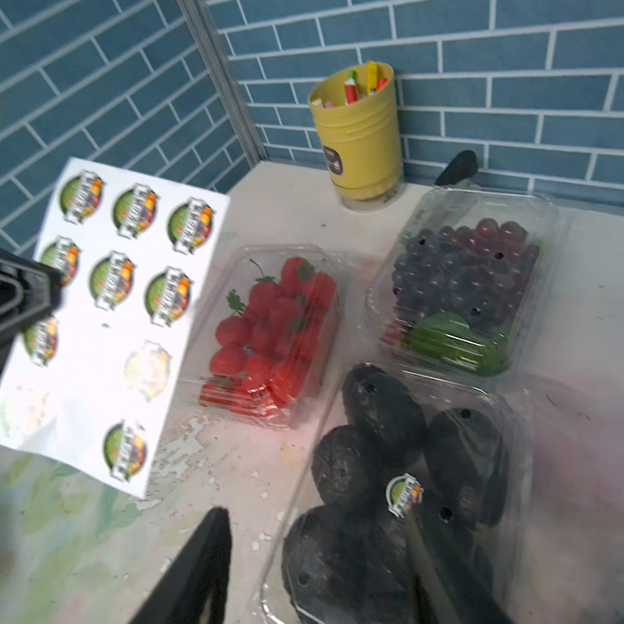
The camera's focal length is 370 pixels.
The approach-axis offset between the TCP and the round sticker is 0.105 m.
The off-center distance of the round sticker from the gripper centerline is 0.063 m to the right.
